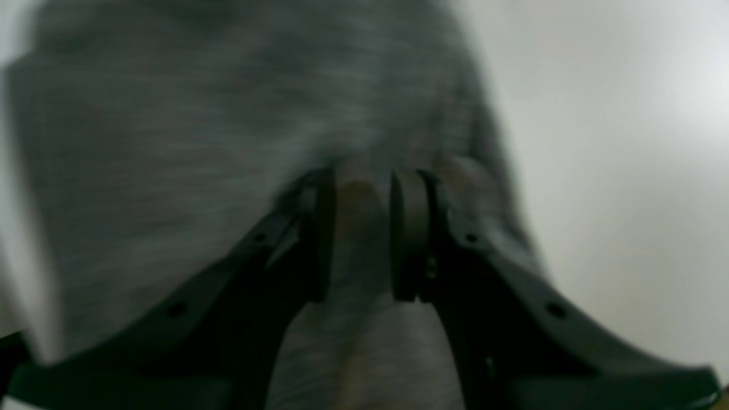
Looking through the camera, the point at (552, 241) is about 5.7 inches away.
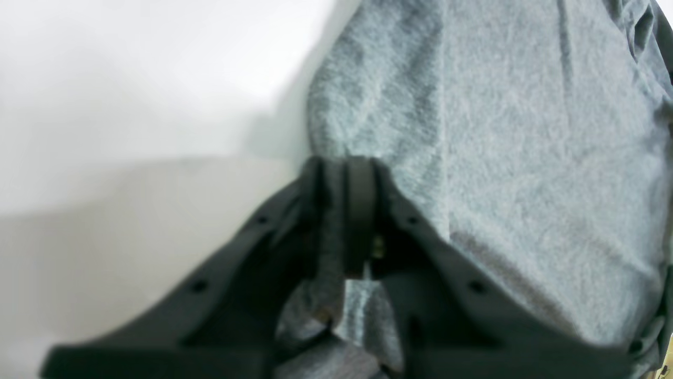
Looking through the camera, the point at (400, 52) is about 5.2 inches away.
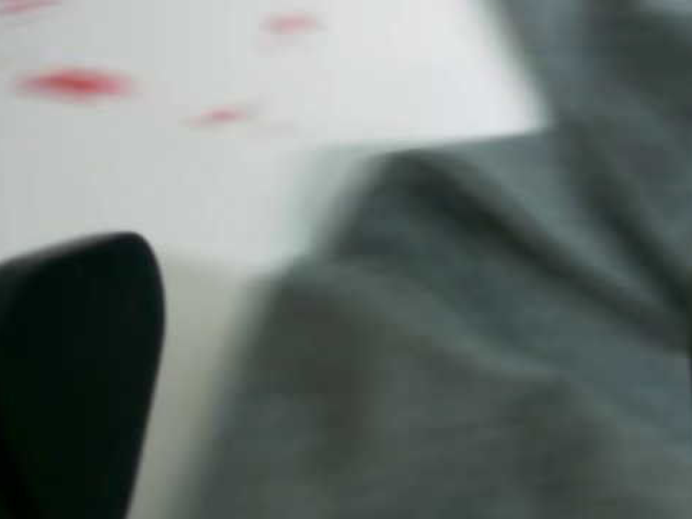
Looking through the camera, the point at (33, 175) is about 9.1 inches away.
